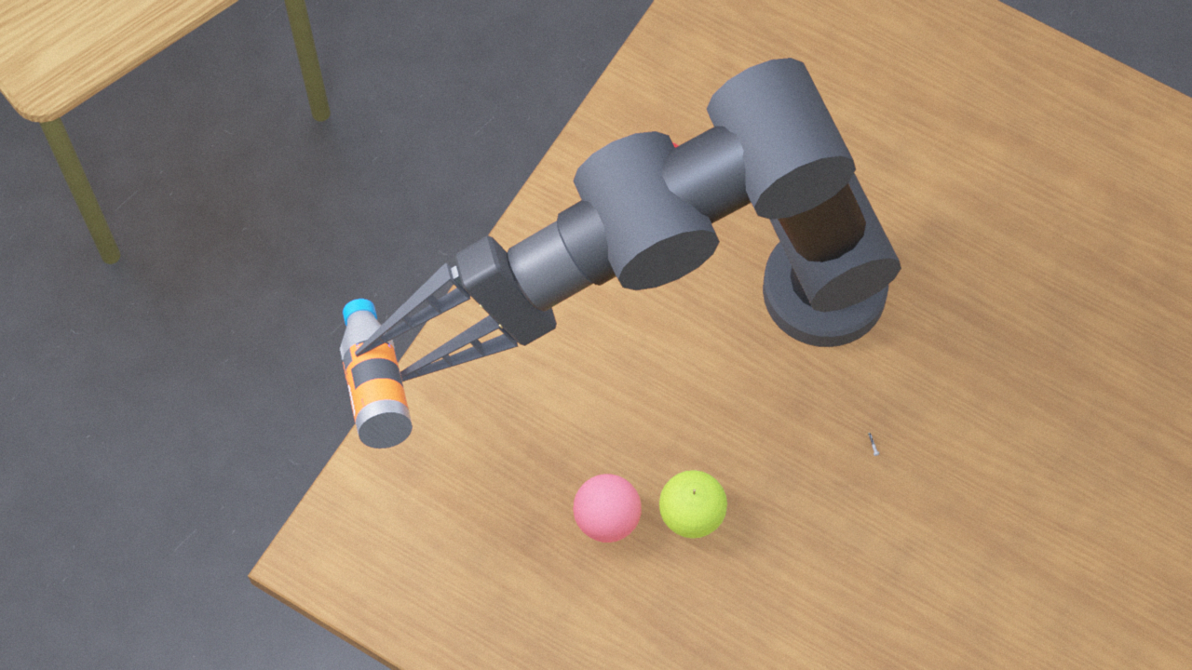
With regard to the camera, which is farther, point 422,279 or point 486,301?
point 422,279

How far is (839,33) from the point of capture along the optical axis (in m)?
2.583

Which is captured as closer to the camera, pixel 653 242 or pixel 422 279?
pixel 653 242

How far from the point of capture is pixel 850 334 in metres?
2.410

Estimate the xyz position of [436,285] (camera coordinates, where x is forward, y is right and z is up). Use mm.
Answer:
(2117, -142, 44)

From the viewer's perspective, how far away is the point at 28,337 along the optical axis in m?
3.445

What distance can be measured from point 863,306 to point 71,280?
58.64 inches

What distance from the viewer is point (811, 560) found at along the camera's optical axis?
7.684 ft

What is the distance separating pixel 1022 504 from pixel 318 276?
141.3 centimetres

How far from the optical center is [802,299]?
241.2 centimetres

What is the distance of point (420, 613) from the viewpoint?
7.625 ft

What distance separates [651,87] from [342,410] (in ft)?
3.309

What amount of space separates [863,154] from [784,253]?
164mm

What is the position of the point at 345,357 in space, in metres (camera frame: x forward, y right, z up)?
(2.180, -0.230, -0.021)

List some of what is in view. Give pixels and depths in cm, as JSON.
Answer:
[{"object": "bottle", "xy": [373, 381], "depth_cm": 214.1}]

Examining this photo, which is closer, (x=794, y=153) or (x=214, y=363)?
(x=794, y=153)

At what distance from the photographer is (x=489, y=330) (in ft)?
7.119

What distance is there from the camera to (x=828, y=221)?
2202 millimetres
